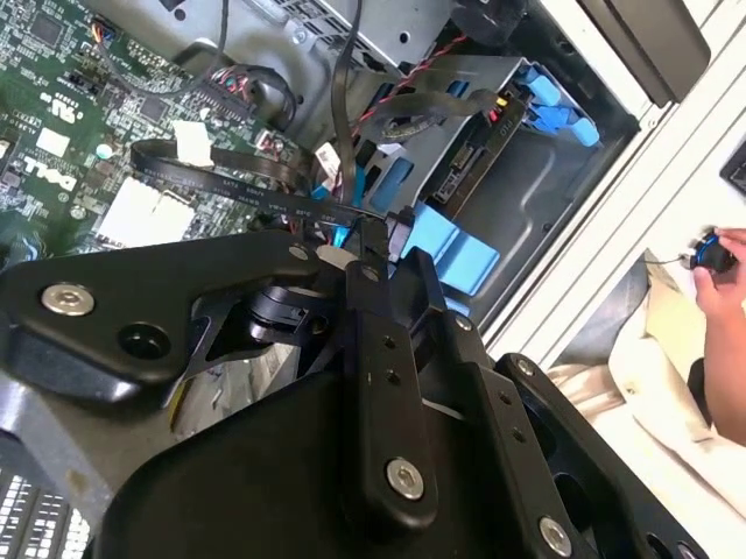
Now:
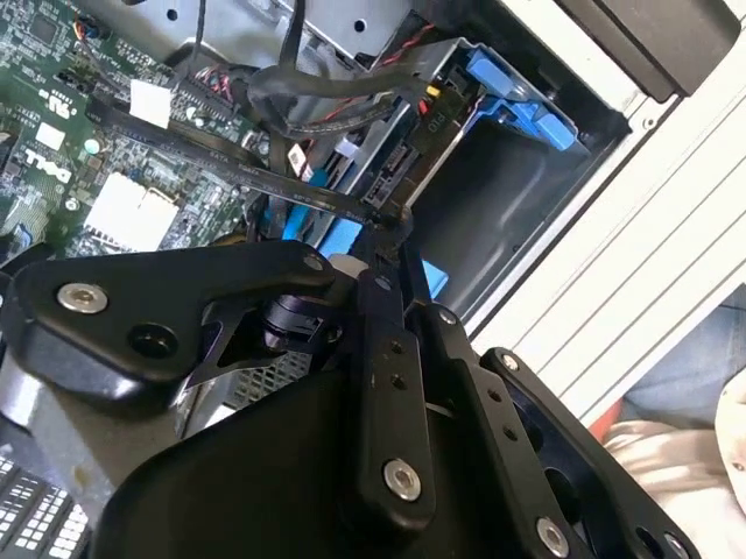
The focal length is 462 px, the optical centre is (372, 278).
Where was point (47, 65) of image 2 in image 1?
[50, 67]
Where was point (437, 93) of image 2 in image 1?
[505, 104]
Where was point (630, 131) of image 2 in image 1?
[639, 129]
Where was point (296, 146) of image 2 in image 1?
[326, 144]
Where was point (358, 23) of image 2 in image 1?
[402, 35]
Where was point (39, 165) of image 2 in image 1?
[39, 174]
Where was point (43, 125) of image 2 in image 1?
[45, 130]
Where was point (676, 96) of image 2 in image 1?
[670, 102]
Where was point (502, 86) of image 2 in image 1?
[553, 98]
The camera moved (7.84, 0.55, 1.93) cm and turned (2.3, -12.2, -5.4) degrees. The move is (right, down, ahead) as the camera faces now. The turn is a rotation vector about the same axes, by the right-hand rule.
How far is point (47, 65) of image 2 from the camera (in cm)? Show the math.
Same point in image 1: (50, 67)
Lens distortion: small
With the camera's turn undone = (50, 67) rotated by (-2.3, 12.2, 5.4) degrees = (200, 89)
Shift in x = 200 - 47 = 153 px
Pixels from centre = 200 - 372 = -172 px
Depth = (focal length × move right - pixels from centre × move ahead) / shift = (462 × 7.84 - (-172) × 1.93) / 153 = (3622.08 - (-331.96)) / 153 = 3954.04 / 153 = 25.8 cm
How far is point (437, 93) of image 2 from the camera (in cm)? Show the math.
Same point in image 1: (505, 104)
Lens distortion: small
With the camera's turn undone = (505, 104) rotated by (-2.3, 12.2, 5.4) degrees = (634, 129)
Shift in x = 634 - 437 = 197 px
Pixels from centre = 634 - 372 = 262 px
Depth = (focal length × move right - pixels from centre × move ahead) / shift = (462 × 7.84 - 262 × 1.93) / 197 = (3622.08 - 505.66) / 197 = 3116.42 / 197 = 15.8 cm
